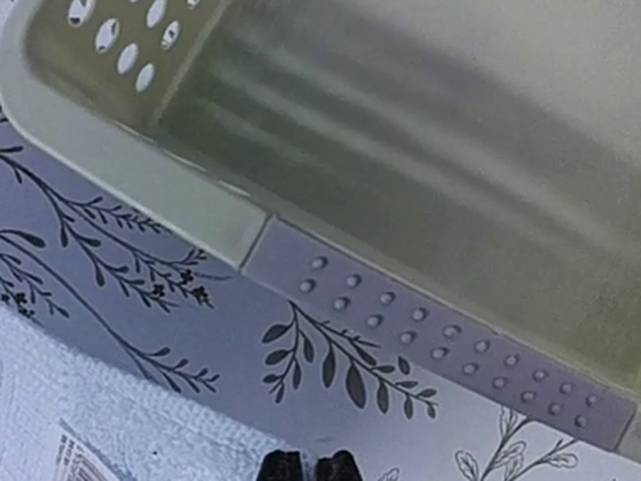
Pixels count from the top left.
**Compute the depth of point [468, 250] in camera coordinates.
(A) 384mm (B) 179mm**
(B) 179mm

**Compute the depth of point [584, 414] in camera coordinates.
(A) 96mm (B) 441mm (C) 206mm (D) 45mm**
(A) 96mm

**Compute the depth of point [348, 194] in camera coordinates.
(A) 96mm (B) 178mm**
(B) 178mm

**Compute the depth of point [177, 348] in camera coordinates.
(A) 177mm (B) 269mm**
(A) 177mm

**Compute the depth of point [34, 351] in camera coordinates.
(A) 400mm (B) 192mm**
(B) 192mm

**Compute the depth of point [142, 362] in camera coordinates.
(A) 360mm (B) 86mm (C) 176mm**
(C) 176mm

